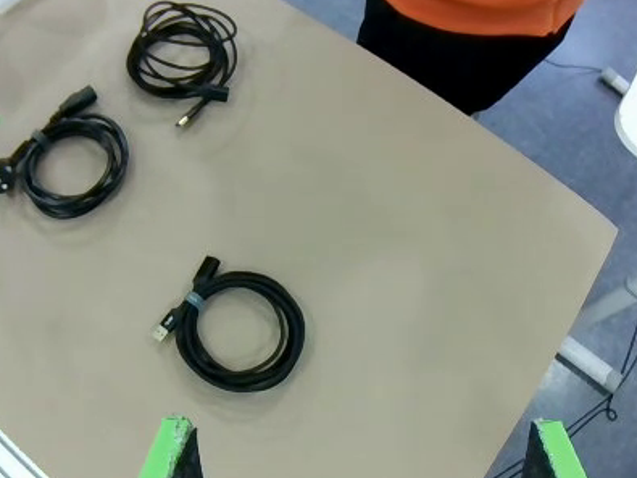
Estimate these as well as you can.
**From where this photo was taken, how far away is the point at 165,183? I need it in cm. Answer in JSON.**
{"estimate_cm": 61.6}

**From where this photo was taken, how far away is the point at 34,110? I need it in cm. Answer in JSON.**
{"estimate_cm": 64.0}

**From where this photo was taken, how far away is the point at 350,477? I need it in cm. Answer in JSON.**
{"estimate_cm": 52.0}

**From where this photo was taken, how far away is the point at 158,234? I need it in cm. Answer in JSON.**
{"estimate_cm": 59.4}

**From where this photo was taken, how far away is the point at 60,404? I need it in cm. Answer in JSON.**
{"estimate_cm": 52.2}

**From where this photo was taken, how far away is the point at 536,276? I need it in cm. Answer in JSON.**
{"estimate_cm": 61.1}

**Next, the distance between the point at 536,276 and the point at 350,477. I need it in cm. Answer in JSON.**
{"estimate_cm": 29.3}

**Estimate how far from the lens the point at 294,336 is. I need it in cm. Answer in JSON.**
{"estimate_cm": 54.0}

